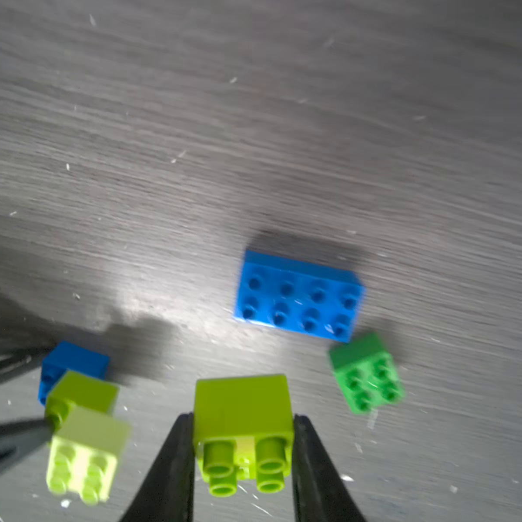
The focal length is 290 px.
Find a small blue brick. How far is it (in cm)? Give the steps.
Location: (296, 296)
Endpoints: (239, 284), (358, 309)
Size in pixels = √((358 - 239)² + (309 - 284)²) = 122 px
Physical size ≈ 6.3 cm
Distance from the camera = focal length · physical size / size in pixels = 290 · 6.3 / 122 = 15.0 cm
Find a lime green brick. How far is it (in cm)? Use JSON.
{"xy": [244, 432], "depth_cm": 9.8}
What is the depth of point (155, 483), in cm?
6.6
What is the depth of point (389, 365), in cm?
16.4
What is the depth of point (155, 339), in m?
0.187
